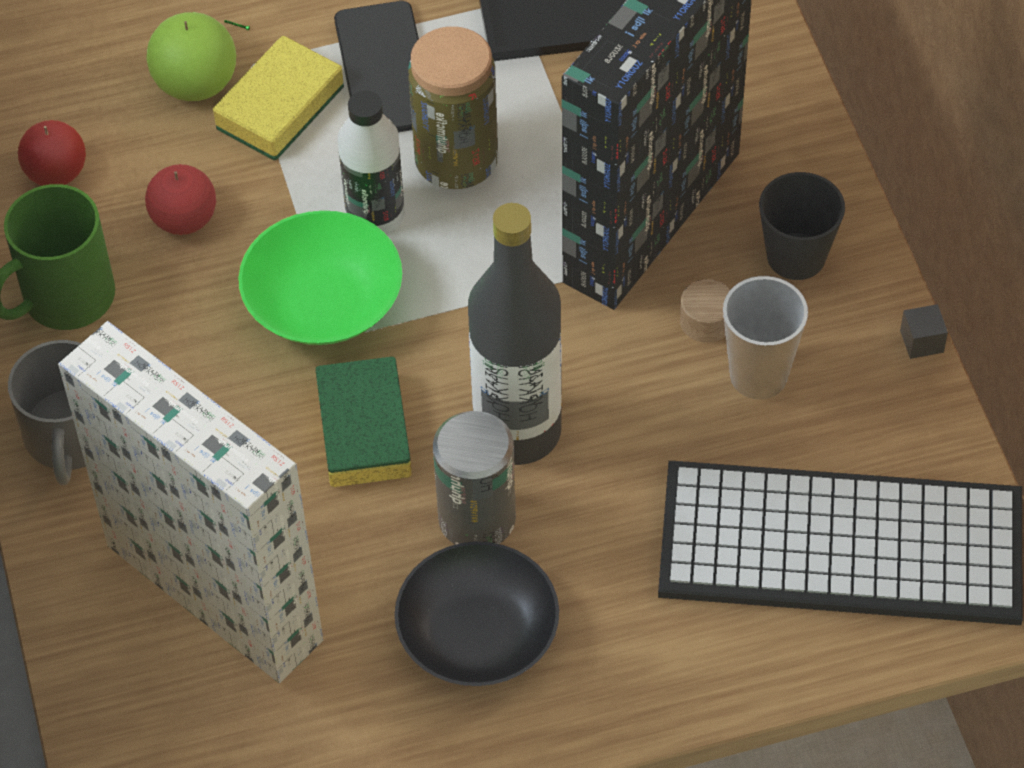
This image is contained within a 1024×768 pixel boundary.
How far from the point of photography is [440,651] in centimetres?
228.7

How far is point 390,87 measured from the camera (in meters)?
2.62

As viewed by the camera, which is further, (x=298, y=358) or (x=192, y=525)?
(x=298, y=358)

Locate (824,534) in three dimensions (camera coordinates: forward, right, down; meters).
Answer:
(2.332, 0.263, 0.126)

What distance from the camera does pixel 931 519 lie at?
2.33m

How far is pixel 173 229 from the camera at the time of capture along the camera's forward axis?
250.8 centimetres

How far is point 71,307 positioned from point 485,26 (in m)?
0.50

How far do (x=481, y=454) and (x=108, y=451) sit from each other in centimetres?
30.1

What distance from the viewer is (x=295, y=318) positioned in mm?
2477

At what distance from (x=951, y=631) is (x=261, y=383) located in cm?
63.7

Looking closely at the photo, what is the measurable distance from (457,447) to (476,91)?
14.45 inches

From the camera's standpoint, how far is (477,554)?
2.32 metres

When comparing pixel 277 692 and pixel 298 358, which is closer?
pixel 277 692

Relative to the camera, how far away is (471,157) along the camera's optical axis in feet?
8.27

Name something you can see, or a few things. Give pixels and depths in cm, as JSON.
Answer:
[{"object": "sponge", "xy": [278, 98], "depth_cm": 258.5}, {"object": "block", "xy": [923, 331], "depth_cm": 242.5}]

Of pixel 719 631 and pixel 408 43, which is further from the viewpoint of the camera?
pixel 408 43

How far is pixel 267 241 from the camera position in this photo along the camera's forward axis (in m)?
2.49

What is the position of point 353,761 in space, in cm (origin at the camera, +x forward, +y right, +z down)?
(223.8, -12.8, 30.4)
